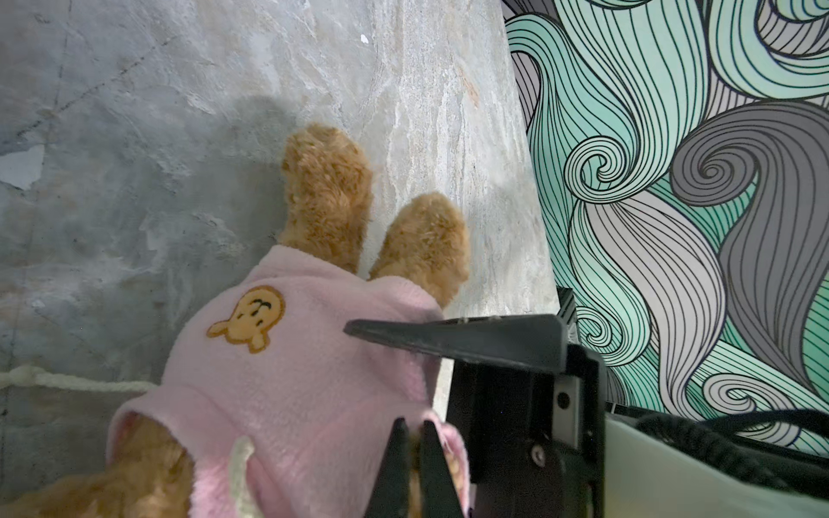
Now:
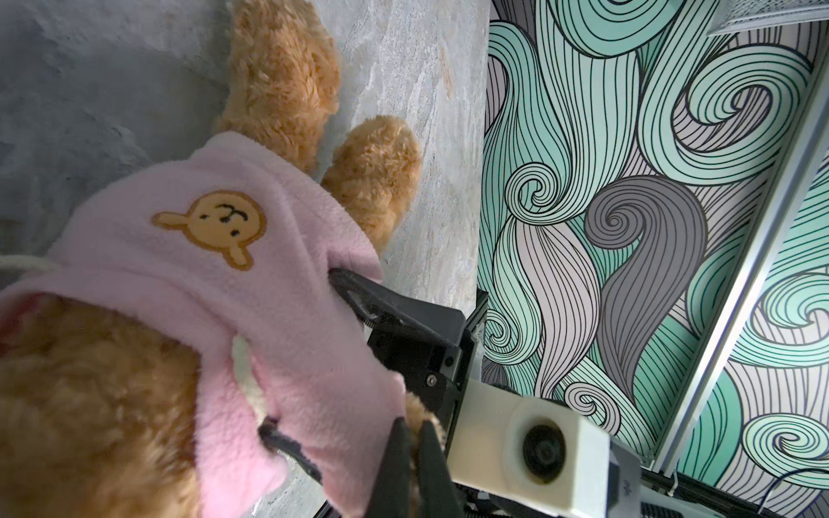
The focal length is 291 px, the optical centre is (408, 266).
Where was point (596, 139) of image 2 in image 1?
[659, 88]
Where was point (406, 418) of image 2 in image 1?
moved
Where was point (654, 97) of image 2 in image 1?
[724, 16]
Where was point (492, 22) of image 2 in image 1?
[508, 21]
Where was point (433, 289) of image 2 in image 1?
[504, 295]
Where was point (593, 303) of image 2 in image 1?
[711, 273]
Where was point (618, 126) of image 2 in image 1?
[684, 65]
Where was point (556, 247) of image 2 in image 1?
[642, 220]
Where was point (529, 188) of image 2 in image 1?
[592, 166]
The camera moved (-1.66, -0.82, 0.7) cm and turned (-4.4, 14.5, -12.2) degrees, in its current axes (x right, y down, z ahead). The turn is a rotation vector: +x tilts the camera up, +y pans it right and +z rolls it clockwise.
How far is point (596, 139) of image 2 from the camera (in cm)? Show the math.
Match in image 1: (659, 88)
Lens distortion: small, but non-square pixels can throw off triangulation
Depth by eye ≈ 50.5 cm
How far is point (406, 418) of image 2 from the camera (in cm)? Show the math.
Match in image 1: it moved, so can't triangulate
Depth by eye ≈ 9.0 cm
